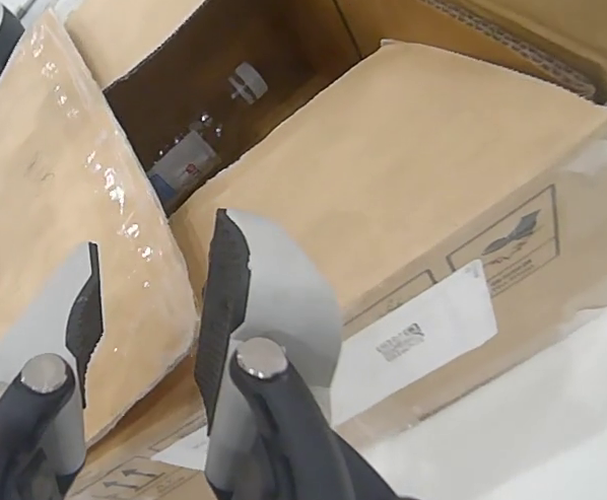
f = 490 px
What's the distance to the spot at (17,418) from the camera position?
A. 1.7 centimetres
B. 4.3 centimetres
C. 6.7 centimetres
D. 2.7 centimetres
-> C
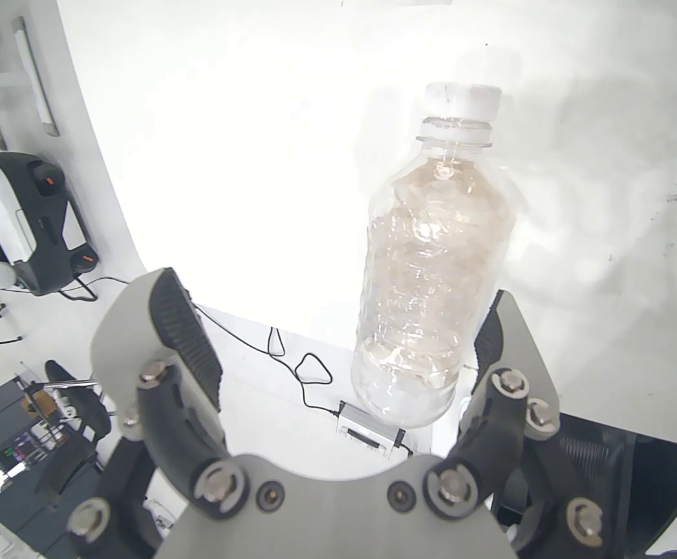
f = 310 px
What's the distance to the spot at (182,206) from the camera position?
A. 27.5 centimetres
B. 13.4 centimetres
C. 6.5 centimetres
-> A
